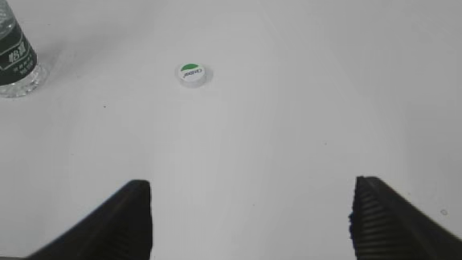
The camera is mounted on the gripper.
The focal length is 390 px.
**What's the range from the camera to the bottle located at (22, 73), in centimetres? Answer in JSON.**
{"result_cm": 41.9}

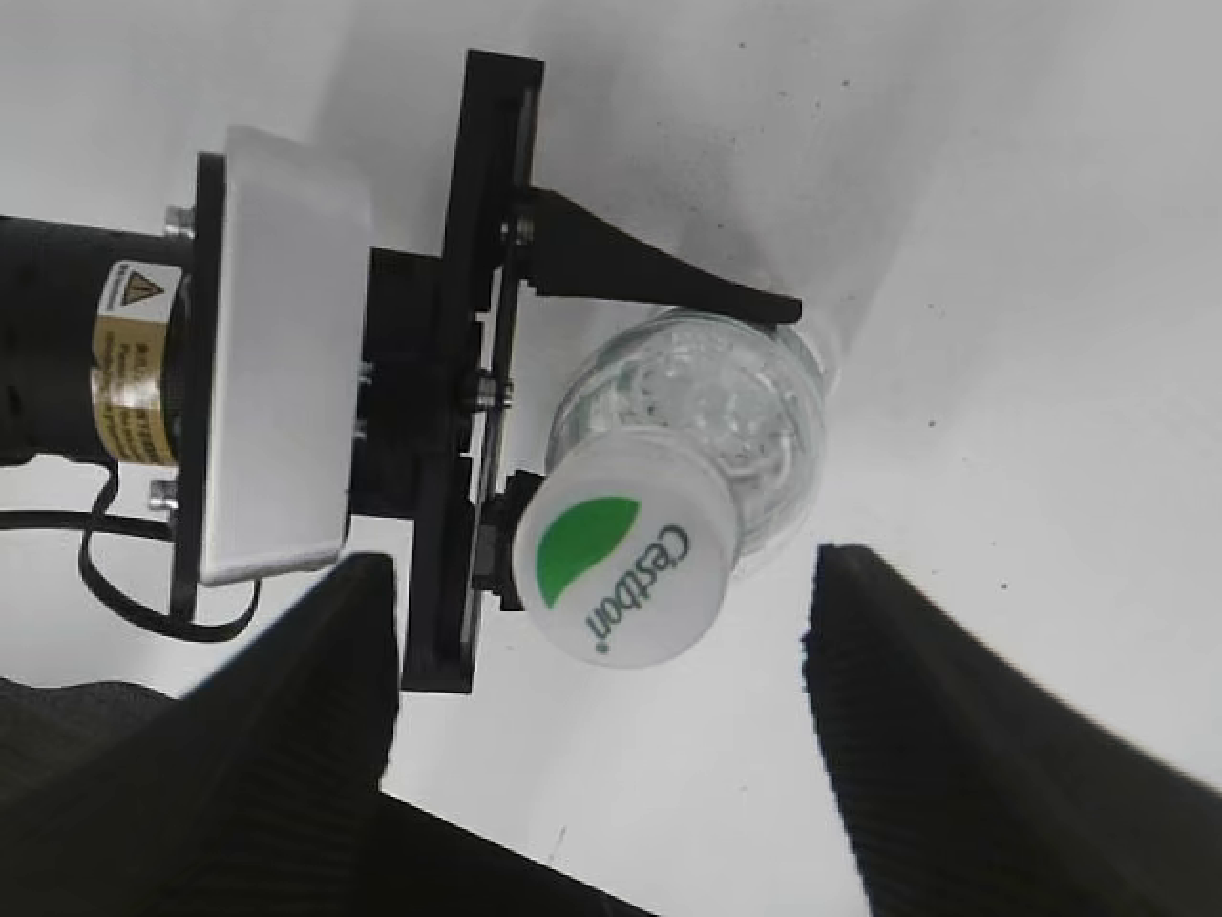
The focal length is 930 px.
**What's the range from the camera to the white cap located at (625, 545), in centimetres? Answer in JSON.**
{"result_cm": 13.0}

